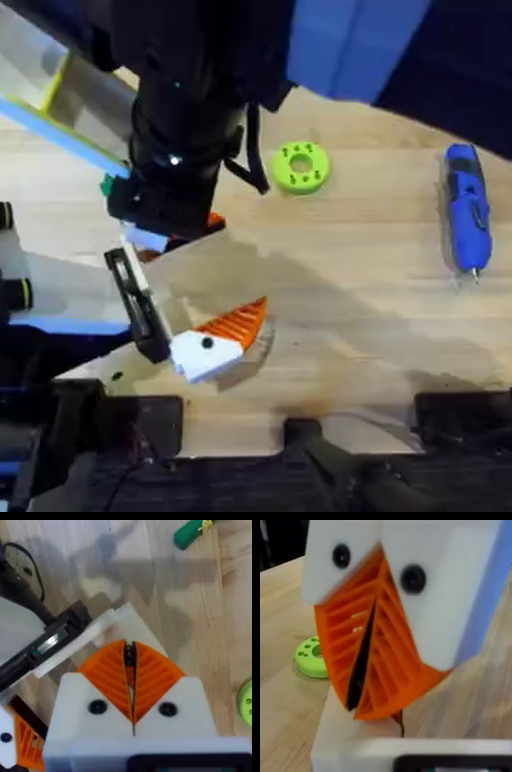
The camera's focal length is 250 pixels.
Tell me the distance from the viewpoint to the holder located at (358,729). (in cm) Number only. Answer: 14.5
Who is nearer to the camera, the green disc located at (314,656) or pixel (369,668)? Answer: pixel (369,668)
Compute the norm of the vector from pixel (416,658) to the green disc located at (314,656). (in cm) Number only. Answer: 30.8
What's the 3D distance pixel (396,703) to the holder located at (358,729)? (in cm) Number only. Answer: 3.2
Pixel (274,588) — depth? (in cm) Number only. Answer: 61.5
